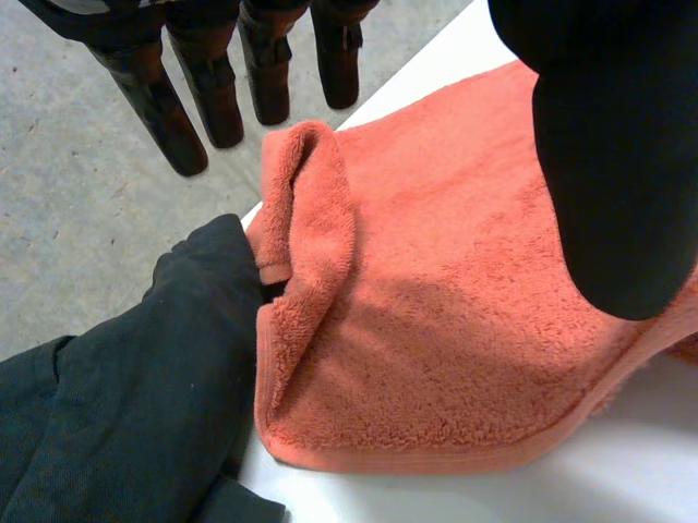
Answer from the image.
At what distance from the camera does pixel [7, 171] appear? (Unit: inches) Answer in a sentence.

Pixel [7, 171] has a depth from the camera of 20.4 inches.

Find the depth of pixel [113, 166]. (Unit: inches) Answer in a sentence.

The z-distance from the camera to pixel [113, 166] is 22.7 inches.

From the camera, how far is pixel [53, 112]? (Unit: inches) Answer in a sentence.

In this image, the depth of pixel [53, 112] is roughly 21.1 inches.

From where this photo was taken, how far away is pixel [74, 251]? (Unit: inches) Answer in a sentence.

In camera coordinates, pixel [74, 251] has a depth of 22.2 inches.

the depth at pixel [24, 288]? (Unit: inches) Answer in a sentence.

Measured from the camera, pixel [24, 288] is 21.3 inches away.

